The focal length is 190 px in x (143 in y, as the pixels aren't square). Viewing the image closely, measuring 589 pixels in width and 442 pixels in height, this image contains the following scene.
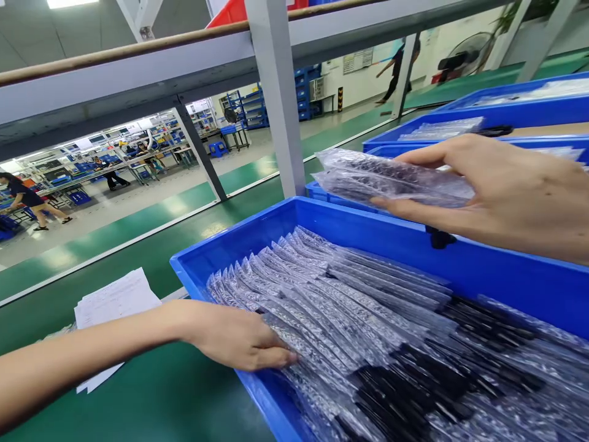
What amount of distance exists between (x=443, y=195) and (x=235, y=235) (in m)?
0.31

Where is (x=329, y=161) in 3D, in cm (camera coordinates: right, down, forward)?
(2.7, -7.0, 19.8)

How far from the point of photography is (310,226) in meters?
0.53

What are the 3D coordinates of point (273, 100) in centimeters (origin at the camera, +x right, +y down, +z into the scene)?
(-3.7, -30.0, 37.9)

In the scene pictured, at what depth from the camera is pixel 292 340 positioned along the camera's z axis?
300mm

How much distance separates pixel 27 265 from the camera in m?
0.67

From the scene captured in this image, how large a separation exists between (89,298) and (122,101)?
2.530 feet

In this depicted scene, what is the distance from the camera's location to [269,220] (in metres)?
0.48

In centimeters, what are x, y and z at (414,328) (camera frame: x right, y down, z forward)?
(14.1, 18.6, 34.3)

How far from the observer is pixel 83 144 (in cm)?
311.0

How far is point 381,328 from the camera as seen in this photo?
337 millimetres

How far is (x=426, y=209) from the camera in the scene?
0.724 feet

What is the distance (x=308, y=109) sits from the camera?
21.395 ft

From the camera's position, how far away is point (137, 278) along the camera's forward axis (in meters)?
0.46
